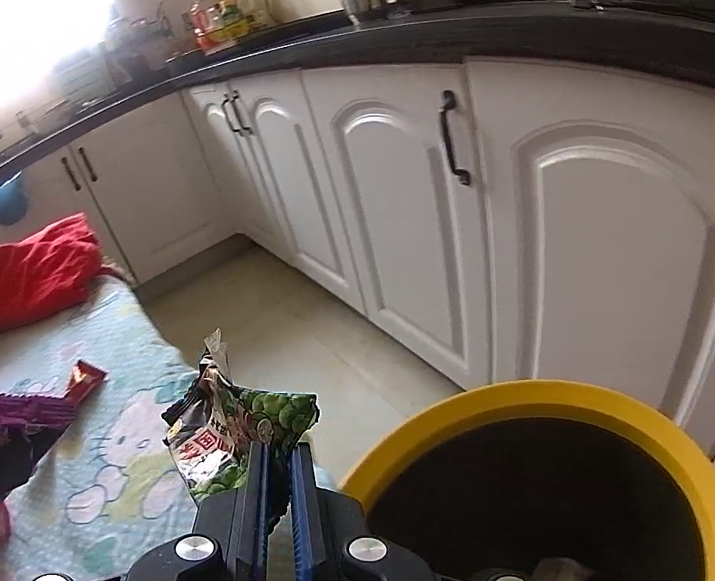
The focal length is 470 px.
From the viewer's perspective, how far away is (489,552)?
0.381m

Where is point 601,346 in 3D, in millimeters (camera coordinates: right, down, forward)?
(308, 60, 523)

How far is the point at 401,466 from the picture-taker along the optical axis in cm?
29.9

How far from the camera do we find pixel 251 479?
3.77 inches

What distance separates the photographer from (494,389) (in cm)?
32.6

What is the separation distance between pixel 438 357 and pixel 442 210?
0.339 metres

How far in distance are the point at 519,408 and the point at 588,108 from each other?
0.295 m

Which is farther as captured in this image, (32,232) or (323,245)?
(32,232)

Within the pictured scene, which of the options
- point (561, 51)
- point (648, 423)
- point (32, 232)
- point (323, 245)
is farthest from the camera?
point (32, 232)

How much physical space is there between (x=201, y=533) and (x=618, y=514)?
0.348m

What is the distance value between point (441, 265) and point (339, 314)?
1.972ft

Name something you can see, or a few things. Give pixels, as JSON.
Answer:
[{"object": "green snack wrapper", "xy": [241, 433]}]

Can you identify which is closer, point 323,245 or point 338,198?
point 338,198

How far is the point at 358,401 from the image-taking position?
104.6 cm

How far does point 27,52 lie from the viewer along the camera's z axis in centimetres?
142.2

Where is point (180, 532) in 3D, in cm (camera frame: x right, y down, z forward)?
(-9.4, 13.3, 21.6)

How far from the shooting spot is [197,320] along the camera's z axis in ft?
4.788

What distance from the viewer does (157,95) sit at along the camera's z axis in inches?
54.01
